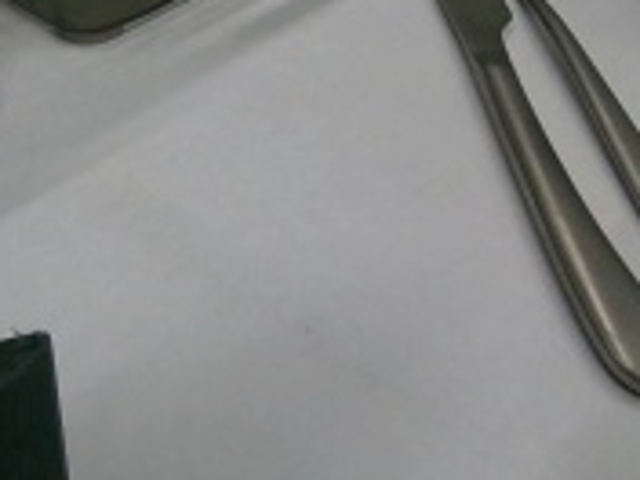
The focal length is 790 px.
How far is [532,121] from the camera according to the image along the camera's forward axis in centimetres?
21.0

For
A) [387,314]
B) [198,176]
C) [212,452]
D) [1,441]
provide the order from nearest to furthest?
1. [1,441]
2. [212,452]
3. [387,314]
4. [198,176]

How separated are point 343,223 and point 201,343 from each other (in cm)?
4.6

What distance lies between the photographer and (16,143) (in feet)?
0.64

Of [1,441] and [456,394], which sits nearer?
[1,441]

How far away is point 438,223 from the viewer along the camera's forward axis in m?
0.19

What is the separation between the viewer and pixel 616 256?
0.18 m

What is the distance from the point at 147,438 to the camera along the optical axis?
0.14 m

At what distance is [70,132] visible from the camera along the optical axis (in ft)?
0.65

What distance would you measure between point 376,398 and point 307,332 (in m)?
0.02

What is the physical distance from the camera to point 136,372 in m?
0.15

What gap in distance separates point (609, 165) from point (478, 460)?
0.10 meters

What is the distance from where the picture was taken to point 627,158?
20.3 cm

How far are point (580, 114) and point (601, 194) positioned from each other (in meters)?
0.03

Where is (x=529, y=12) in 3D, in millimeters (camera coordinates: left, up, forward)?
(-67, 72, 255)

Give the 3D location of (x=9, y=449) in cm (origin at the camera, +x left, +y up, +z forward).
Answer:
(2.9, -2.0, 7.5)

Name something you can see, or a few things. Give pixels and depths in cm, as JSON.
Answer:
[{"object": "fork", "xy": [598, 110], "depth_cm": 21.6}]

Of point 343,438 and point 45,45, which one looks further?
point 45,45
